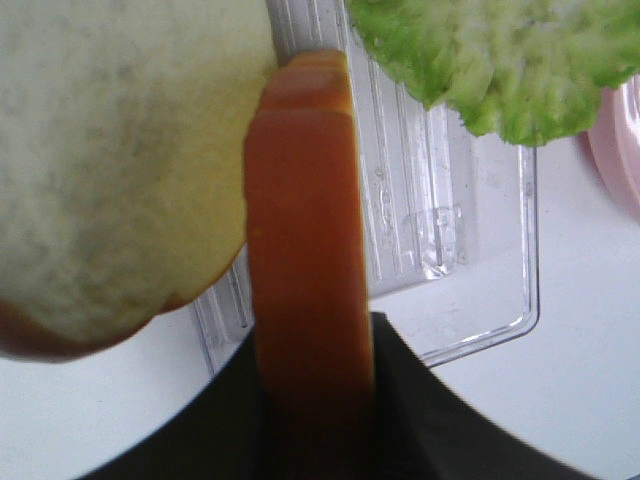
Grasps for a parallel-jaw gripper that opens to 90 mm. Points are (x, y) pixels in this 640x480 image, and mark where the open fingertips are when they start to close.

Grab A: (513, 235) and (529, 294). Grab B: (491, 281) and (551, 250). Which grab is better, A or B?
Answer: B

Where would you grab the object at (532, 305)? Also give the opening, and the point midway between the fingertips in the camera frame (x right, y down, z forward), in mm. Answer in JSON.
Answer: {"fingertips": [[493, 285], [550, 254]], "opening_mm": 35, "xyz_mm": [105, 26, 255]}

